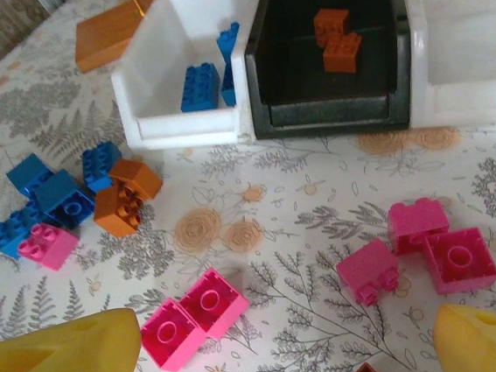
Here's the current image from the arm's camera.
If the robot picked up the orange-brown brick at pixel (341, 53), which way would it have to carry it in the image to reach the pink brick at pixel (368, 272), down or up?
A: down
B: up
A
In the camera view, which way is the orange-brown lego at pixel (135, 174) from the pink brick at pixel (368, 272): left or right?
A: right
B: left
B
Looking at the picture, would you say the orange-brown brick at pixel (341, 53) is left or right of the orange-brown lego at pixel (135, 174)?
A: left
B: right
B
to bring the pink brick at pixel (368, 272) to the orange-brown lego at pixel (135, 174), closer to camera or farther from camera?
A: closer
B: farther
B
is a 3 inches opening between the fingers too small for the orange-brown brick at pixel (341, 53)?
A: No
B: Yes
A
